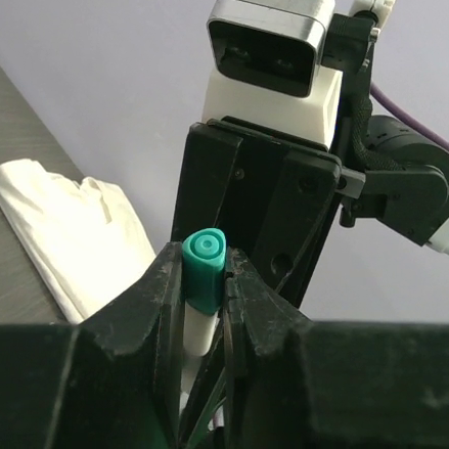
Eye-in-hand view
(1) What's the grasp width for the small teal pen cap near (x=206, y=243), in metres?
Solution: Approximately 0.011 metres.
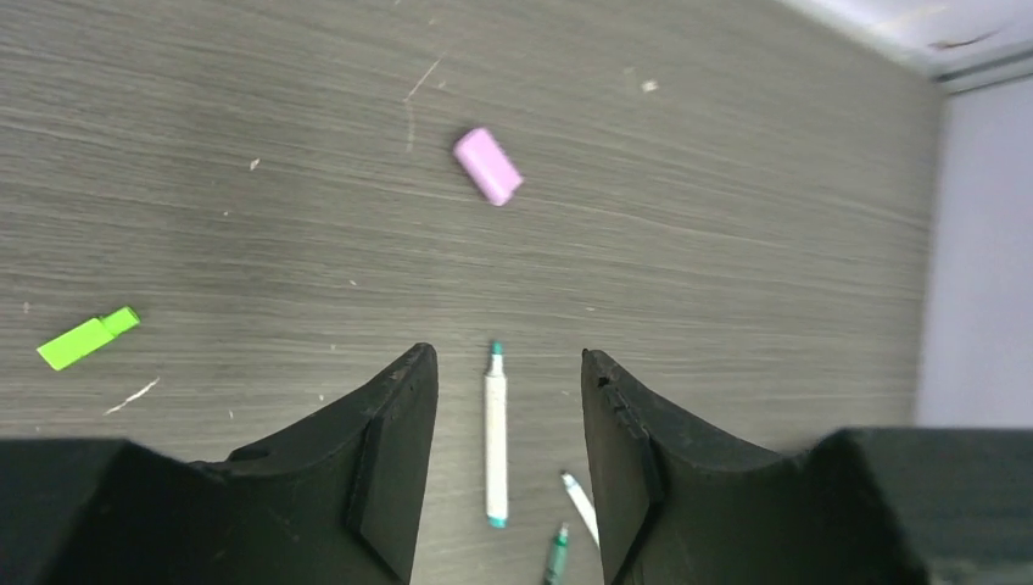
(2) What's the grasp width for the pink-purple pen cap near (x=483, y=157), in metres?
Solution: Approximately 0.024 metres.
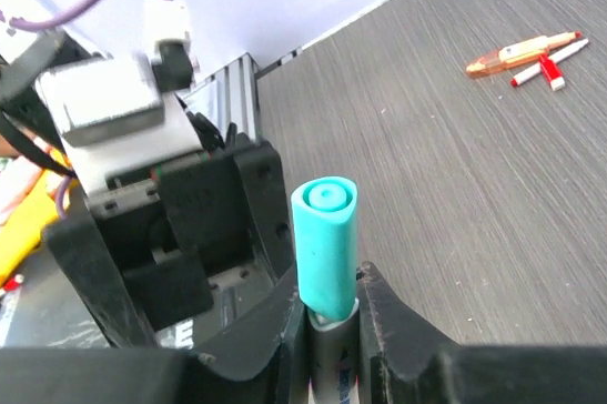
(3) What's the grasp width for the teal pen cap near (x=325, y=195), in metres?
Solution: Approximately 0.012 metres.
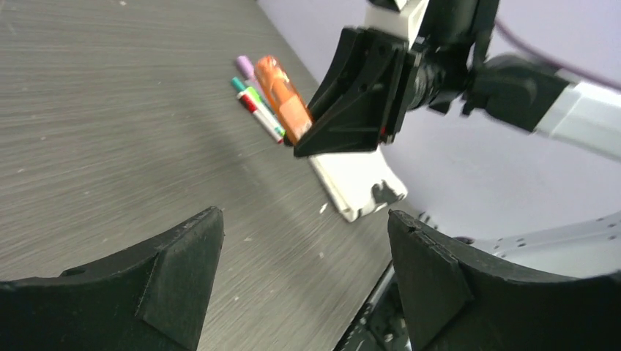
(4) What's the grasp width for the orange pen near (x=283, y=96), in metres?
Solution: Approximately 0.023 metres.
